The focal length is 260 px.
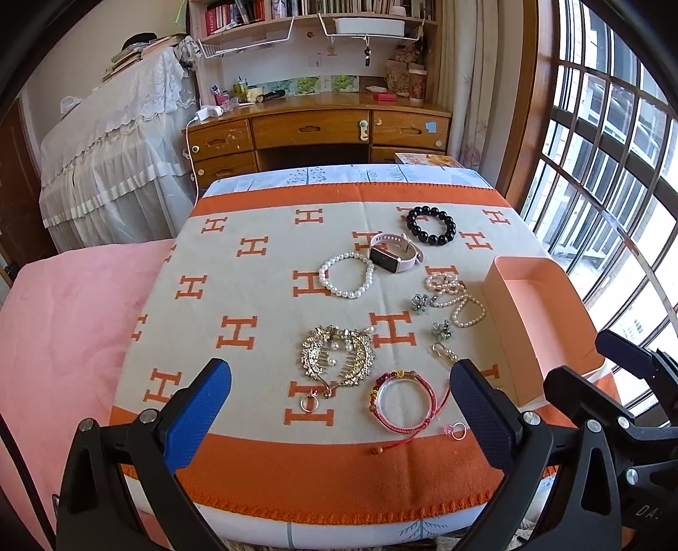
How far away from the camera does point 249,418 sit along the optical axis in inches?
7.94

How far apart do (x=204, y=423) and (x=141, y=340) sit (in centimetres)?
26.6

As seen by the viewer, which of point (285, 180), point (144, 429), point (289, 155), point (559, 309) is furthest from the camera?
point (289, 155)

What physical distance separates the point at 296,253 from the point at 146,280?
44.1cm

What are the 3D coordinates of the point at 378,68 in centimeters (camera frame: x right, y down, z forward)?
(22.6, -121.5, 105.2)

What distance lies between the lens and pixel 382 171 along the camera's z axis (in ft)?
1.67

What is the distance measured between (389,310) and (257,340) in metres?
0.14

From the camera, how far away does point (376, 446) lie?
183mm

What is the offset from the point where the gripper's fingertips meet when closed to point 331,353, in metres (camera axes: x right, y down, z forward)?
(-0.006, 0.028, 0.113)

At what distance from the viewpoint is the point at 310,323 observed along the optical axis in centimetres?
26.7

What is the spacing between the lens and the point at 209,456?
0.570ft

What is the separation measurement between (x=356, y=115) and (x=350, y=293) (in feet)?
2.93

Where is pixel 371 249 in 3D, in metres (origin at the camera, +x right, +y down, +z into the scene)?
(0.042, -0.046, 0.313)

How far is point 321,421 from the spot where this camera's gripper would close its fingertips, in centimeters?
10.6

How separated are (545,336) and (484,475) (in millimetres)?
178

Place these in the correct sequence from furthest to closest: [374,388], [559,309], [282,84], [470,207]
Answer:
[282,84], [470,207], [559,309], [374,388]

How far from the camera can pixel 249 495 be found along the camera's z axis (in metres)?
0.15

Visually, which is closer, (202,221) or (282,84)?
(202,221)

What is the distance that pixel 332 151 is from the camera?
3.304ft

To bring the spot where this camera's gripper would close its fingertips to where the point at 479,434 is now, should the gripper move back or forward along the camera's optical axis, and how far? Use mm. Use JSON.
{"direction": "back", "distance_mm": 60}

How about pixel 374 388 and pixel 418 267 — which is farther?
pixel 418 267

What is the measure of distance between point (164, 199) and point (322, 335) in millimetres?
1214

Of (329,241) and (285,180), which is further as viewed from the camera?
(285,180)

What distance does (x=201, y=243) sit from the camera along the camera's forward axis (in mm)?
370

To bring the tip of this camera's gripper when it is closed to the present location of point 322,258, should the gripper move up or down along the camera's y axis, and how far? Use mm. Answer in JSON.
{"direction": "up", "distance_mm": 72}

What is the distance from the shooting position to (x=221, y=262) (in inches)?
13.21

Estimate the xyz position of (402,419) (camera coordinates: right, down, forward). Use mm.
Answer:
(55, 112, 197)
